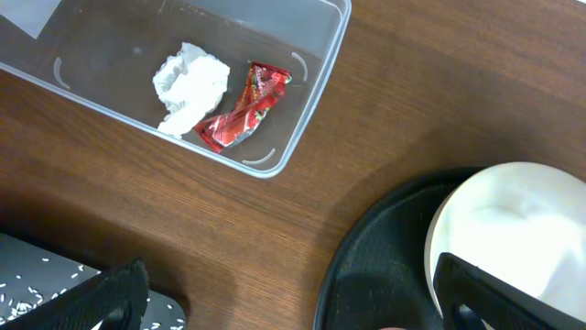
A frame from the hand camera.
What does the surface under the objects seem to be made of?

Brown wood

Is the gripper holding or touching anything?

No, the gripper doesn't appear to be holding anything.

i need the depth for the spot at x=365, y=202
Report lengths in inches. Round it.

Roughly 13 inches.

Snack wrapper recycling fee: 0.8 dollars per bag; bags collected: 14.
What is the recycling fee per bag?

0.8 dollars

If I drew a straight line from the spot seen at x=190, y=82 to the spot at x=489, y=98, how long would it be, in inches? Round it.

Close to 14 inches.

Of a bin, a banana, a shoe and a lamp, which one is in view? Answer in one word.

Bin

